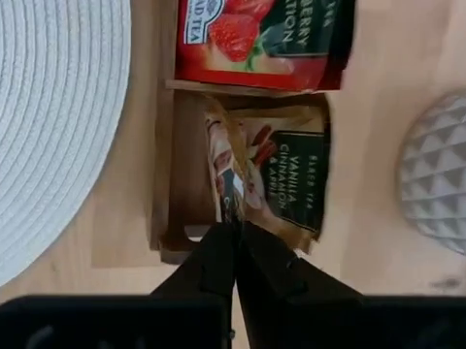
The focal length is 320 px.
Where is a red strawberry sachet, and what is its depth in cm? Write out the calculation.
Location: (272, 44)
Edge pixels: (178, 45), (350, 45)
Size in pixels = 350 − 178 = 172 px
True size ≈ 7.0 cm
Depth = focal length × true size ÷ size in pixels = 320 × 7.0 ÷ 172 = 13.0 cm
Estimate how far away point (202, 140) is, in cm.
19.3
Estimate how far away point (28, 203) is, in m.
0.178
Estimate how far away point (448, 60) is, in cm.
22.6
